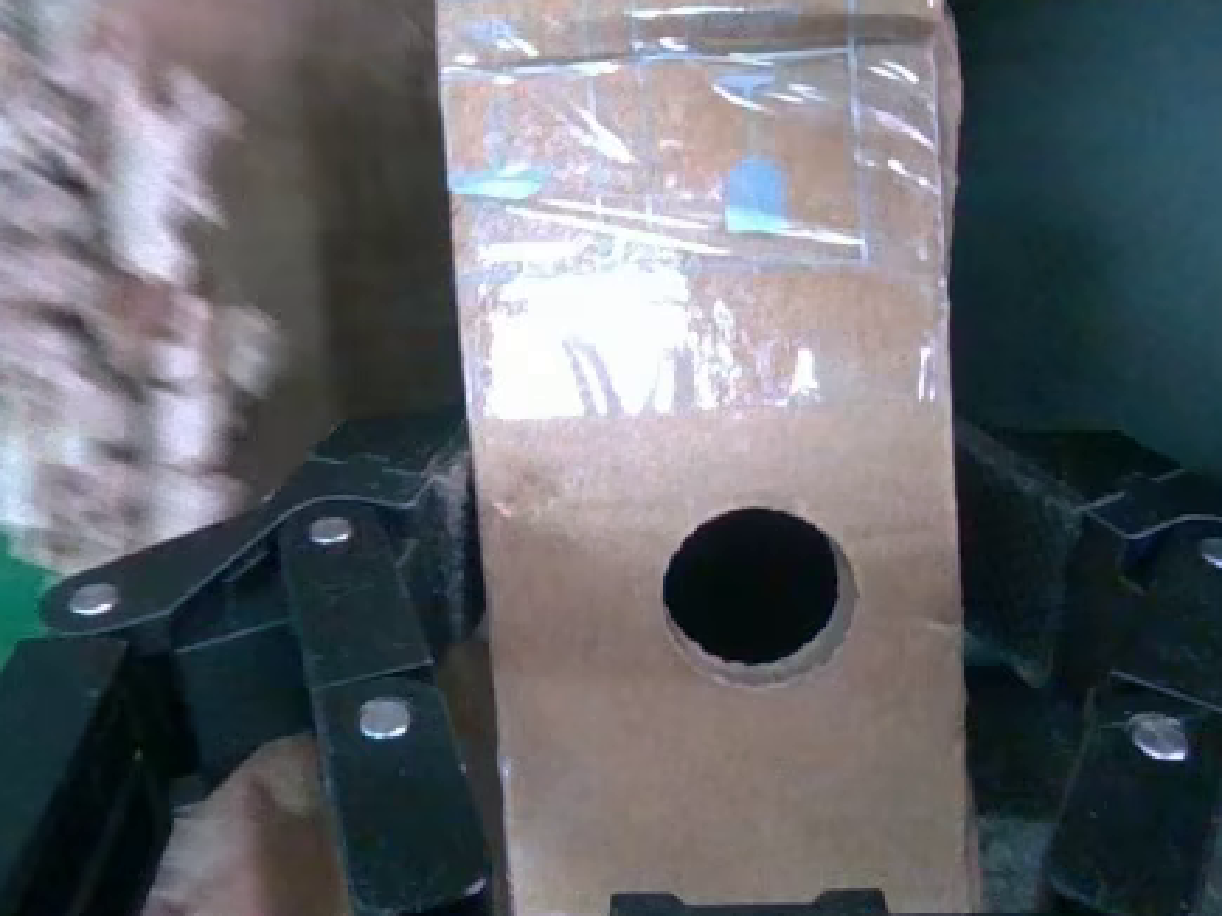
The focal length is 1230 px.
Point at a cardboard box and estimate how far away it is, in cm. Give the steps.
Position in the image: (706, 361)
Endpoints: (458, 327), (947, 307)
Size in pixels = √((947 − 458)² + (327 − 307)²) = 489 px
True size ≈ 5.4 cm
Distance = focal length × true size / size in pixels = 1230 × 5.4 / 489 = 13.6 cm
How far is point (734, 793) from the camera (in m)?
0.138
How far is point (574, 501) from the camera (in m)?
0.138
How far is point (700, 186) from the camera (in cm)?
13.4
